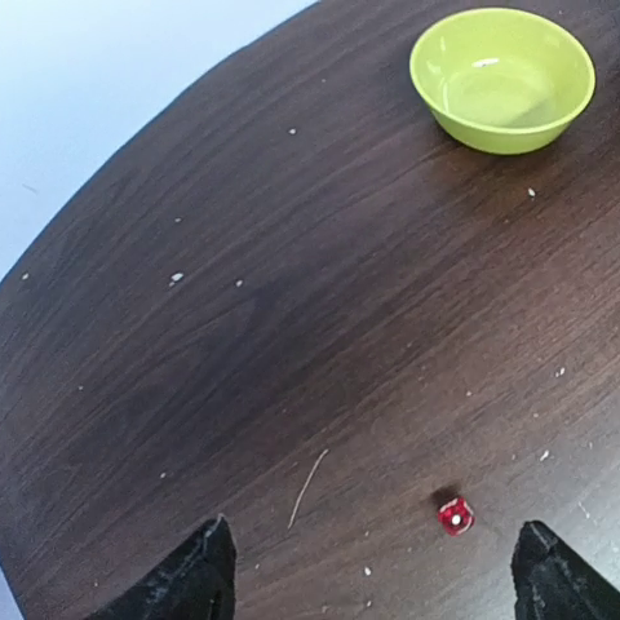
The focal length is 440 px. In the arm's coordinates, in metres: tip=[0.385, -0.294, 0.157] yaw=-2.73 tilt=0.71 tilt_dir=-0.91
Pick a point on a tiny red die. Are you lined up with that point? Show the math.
Tiny red die: pixel (456, 517)
Going straight down, the gripper lands at: (426, 482)
Error right in the image ≈ 0.017 m
Error up in the image ≈ -0.018 m
Image right, in the arm's axes = (cos(yaw), sin(yaw)) = (cos(-2.73), sin(-2.73)) = (-0.916, -0.400)
Image up, in the arm's axes = (-sin(yaw), cos(yaw)) = (0.400, -0.916)
Move = error right × image right + error up × image up = 0.017 × (-0.916, -0.400) + (-0.018) × (0.400, -0.916) = (-0.023, 0.010) m
Target = tip + move = (0.385, -0.294) + (-0.023, 0.010) = (0.362, -0.284) m
Length of the move = √((-0.023)² + 0.010²) = 0.025 m
Lined up (within 0.02 m)? 0.025 ≥ 0.02, so no
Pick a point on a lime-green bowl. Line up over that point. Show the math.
Lime-green bowl: pixel (503, 76)
Going straight down, the gripper lands at: (426, 482)
Error right in the image ≈ 0.066 m
Error up in the image ≈ 0.262 m
Image right, in the arm's axes = (cos(yaw), sin(yaw)) = (cos(-2.73), sin(-2.73)) = (-0.916, -0.400)
Image up, in the arm's axes = (-sin(yaw), cos(yaw)) = (0.400, -0.916)
Move = error right × image right + error up × image up = 0.066 × (-0.916, -0.400) + 0.262 × (0.400, -0.916) = (0.044, -0.266) m
Target = tip + move = (0.385, -0.294) + (0.044, -0.266) = (0.429, -0.560) m
Length of the move = √(0.044² + (-0.266)²) = 0.270 m
Lined up to begin with (within 0.02 m)? 0.270 ≥ 0.02, so no
